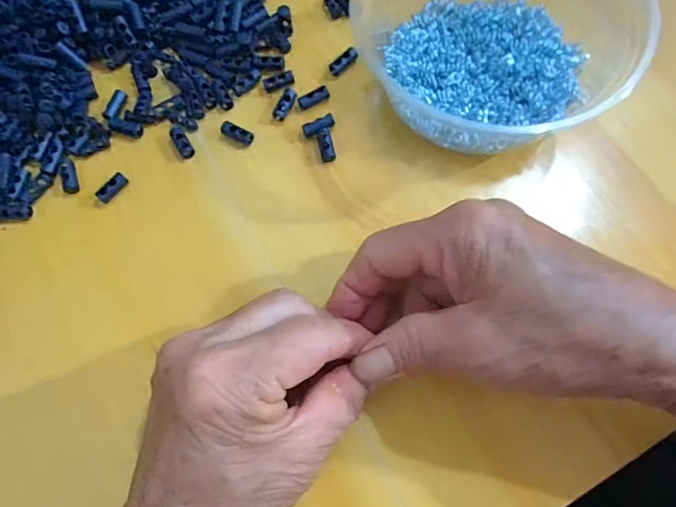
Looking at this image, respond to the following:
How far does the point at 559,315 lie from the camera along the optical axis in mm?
151

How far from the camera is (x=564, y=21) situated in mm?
287

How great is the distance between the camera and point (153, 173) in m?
0.262

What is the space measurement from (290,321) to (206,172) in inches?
4.76

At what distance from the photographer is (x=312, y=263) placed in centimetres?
24.2

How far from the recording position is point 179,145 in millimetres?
261

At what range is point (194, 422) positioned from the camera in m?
0.151

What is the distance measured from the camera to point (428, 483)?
0.209 metres

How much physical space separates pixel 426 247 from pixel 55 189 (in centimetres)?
21.0

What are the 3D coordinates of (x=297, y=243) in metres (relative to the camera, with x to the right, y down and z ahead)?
(-0.021, -0.005, 0.246)

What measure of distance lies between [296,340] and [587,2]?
0.873 feet

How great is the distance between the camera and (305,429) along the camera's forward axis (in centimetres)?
17.7

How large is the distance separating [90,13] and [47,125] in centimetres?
7.3

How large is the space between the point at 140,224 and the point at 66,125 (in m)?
0.074

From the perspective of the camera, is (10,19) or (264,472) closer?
(264,472)

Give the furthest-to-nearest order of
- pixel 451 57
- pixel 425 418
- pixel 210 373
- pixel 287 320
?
pixel 451 57, pixel 425 418, pixel 287 320, pixel 210 373

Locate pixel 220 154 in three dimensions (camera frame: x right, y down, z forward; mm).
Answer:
(-66, -56, 265)

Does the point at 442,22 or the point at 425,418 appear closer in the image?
the point at 425,418

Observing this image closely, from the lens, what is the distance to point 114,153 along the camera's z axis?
0.267 m

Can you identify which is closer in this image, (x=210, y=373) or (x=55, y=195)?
(x=210, y=373)

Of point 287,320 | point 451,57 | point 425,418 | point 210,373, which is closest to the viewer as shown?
point 210,373

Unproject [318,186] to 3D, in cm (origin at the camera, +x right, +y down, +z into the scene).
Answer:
(-1.1, -3.7, 25.7)

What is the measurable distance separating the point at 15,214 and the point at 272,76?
0.161 m
